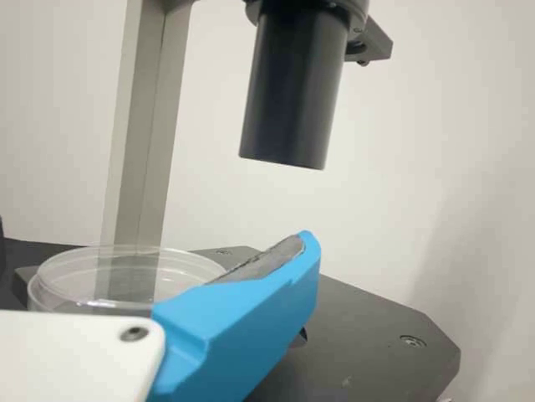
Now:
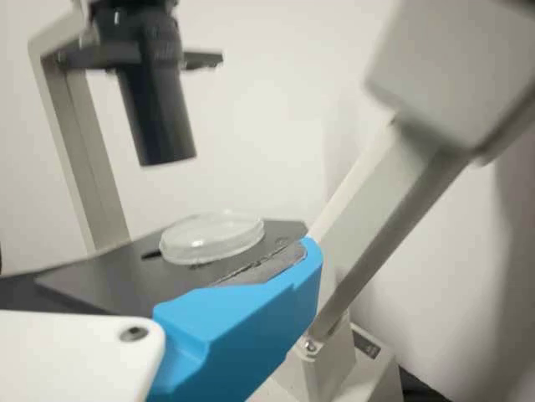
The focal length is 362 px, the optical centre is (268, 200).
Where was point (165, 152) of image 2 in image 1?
[305, 82]
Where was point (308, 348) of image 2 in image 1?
out of view
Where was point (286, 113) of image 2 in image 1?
[422, 97]
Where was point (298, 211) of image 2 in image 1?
[387, 229]
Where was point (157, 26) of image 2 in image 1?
out of view
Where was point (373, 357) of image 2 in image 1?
out of view
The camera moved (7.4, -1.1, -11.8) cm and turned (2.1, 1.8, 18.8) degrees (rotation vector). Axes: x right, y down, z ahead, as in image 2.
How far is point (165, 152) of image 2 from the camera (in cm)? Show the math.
Match in image 1: (305, 82)
Lens distortion: small
Without the rotation = (305, 82) rotated by (-2.1, -1.8, -18.8) degrees = (256, 93)
Shift in x = 256 - 165 = 91 px
Pixels from centre = 256 - 268 = -12 px
Depth = (focal length · move right - pixels from centre · move ahead) / shift = (362 · 7.4 - (-12) · (-11.8)) / 91 = (2678.8 - 141.6) / 91 = 2537.2 / 91 = 27.9 cm
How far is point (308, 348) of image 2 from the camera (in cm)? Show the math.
Match in image 1: out of view, so can't triangulate
Depth ≈ 22.2 cm
